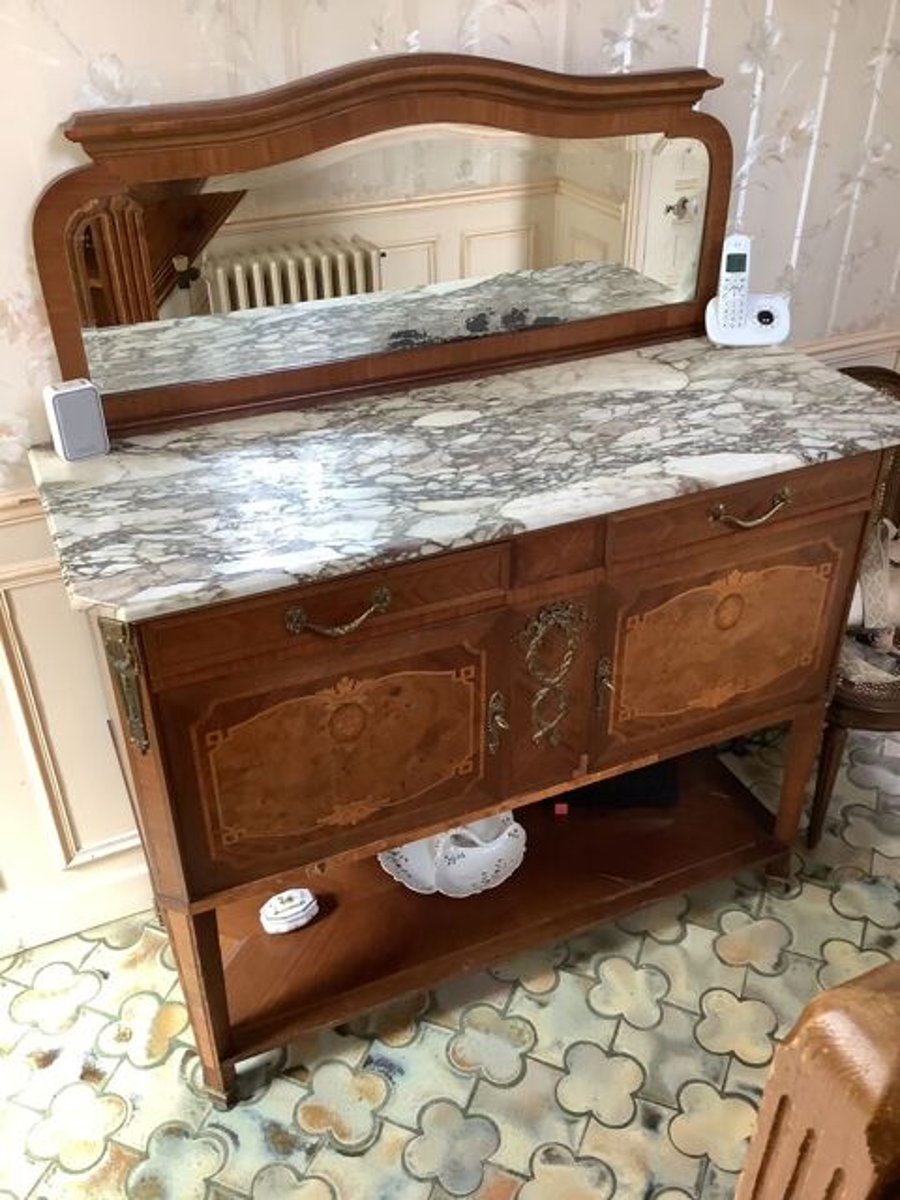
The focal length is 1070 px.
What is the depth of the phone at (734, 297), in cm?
176.5
